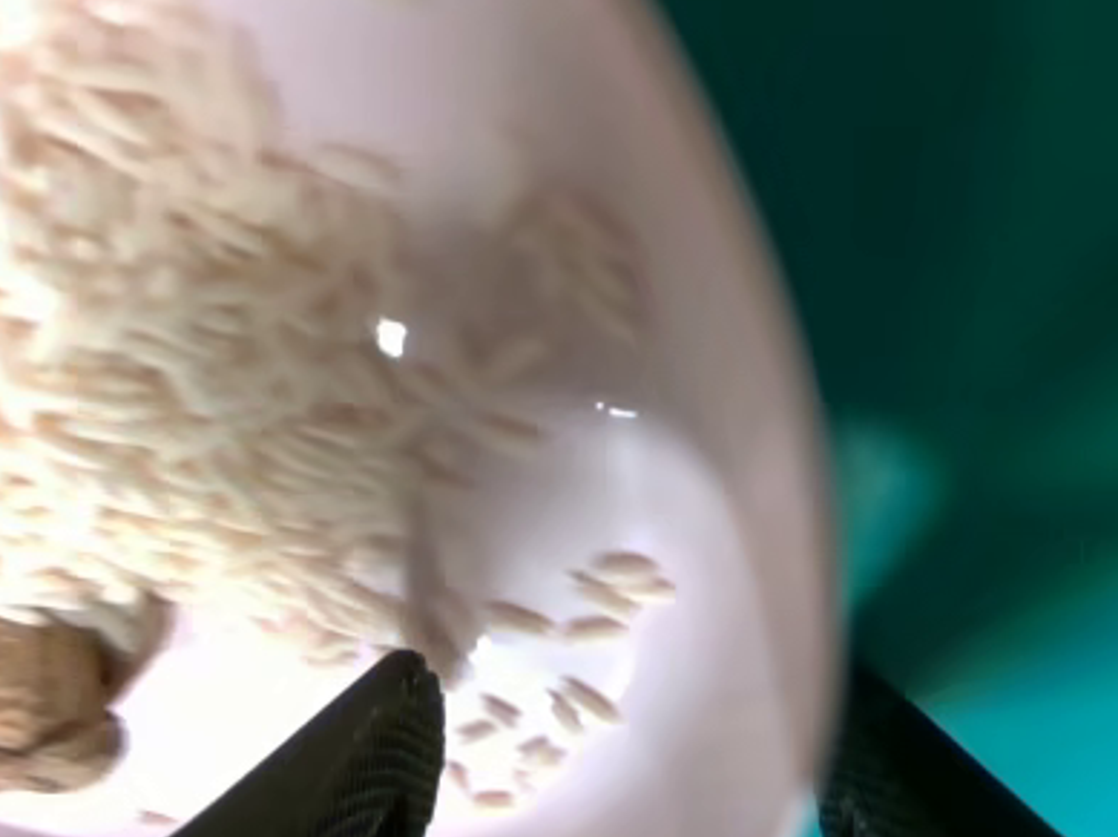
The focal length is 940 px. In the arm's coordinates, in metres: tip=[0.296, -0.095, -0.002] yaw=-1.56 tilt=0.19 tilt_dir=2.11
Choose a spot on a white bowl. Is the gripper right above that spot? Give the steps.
White bowl: at (518, 53)
Where the gripper would land: (630, 667)
Error right in the picture ≈ -0.008 m
Error up in the picture ≈ 0.063 m
Picture right, in the arm's axes = (cos(yaw), sin(yaw)) = (cos(-1.56), sin(-1.56)) = (0.011, -1.000)
Picture up, in the arm's axes = (-sin(yaw), cos(yaw)) = (1.000, 0.011)
Move = error right × picture right + error up × picture up = -0.008 × (0.011, -1.000) + 0.063 × (1.000, 0.011) = (0.063, 0.009) m
Goal = tip + move = (0.296, -0.095) + (0.063, 0.009) = (0.359, -0.086) m
Distance to move = √(0.063² + 0.009²) = 0.064 m
Lined up (within 0.02 m)? 0.064 ≥ 0.02, so no
